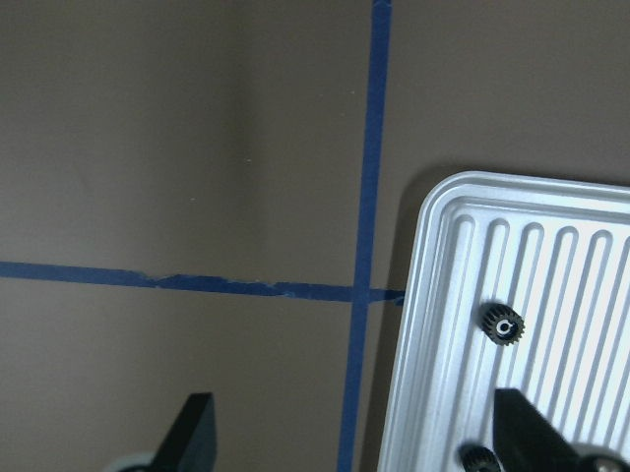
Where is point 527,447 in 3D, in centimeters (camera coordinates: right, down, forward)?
(5.6, 5.6, 12.1)

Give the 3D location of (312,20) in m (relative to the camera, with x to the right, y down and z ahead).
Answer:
(-0.002, -0.117, 0.247)

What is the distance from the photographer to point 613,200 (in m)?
0.259

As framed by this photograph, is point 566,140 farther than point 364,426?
No

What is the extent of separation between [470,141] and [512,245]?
0.066 meters

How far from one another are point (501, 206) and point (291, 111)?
13.1 cm

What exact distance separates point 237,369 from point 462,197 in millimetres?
173

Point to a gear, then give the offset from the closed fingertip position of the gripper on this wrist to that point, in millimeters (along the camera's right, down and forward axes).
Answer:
[503,325], offset (99, -4, 112)

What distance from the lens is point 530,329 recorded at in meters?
0.277

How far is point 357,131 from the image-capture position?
258mm

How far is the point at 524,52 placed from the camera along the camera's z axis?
0.809 feet

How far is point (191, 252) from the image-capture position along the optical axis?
27.5 centimetres

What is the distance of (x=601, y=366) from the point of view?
281 mm

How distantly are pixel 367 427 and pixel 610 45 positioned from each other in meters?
0.263

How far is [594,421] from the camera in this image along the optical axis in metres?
0.288

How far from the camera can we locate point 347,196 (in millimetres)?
265

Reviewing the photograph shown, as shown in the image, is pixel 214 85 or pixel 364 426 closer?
pixel 214 85

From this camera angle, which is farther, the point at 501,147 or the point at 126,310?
the point at 126,310
